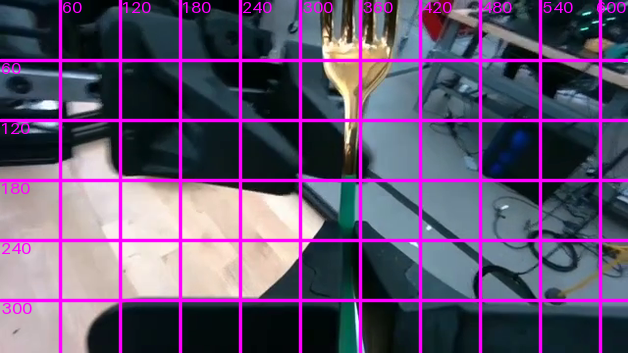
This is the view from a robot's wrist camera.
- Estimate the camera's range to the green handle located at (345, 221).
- 10.1 centimeters
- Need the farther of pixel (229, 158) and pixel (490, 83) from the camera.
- pixel (490, 83)
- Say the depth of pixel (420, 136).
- 254.6 centimeters
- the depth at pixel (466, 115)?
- 285.3 centimeters
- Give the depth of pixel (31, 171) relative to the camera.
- 52.9 centimeters
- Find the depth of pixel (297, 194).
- 60.6 centimeters
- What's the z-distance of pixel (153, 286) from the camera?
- 42.7 centimeters
